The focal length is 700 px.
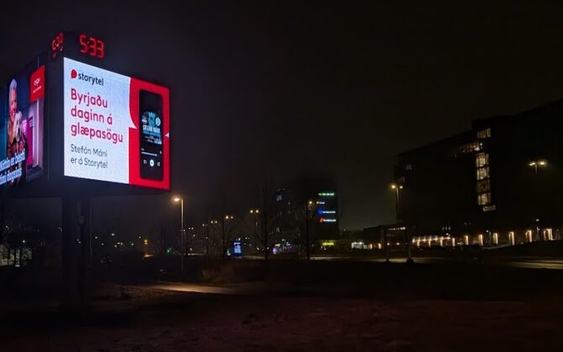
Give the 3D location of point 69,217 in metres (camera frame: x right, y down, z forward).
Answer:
(-7.56, 1.49, 24.67)

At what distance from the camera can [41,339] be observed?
15.9 meters

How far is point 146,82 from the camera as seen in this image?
24611 mm

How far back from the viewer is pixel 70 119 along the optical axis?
22126mm

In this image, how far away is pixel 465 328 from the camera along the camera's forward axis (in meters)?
14.4

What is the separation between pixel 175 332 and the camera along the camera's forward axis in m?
16.6

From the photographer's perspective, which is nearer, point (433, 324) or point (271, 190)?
point (433, 324)

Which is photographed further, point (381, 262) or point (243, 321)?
point (381, 262)

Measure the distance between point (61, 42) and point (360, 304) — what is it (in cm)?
1259

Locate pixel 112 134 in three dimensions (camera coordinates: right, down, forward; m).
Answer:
(-5.71, -1.41, 23.43)

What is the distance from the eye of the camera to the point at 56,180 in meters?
22.0

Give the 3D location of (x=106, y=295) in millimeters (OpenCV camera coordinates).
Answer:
(-7518, 5127, 29761)

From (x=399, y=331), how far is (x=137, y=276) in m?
34.9

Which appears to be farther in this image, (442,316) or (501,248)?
(501,248)

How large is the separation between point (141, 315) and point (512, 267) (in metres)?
22.1

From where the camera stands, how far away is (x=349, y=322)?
53.9 ft

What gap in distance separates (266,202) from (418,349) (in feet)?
198

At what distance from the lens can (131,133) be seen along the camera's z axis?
945 inches

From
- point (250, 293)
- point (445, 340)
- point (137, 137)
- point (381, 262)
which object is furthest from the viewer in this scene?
point (381, 262)

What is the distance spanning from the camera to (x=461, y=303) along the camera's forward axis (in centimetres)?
1951

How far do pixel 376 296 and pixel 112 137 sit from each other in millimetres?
10600

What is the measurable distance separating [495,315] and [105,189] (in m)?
14.4

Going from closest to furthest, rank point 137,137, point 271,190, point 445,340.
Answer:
point 445,340 → point 137,137 → point 271,190
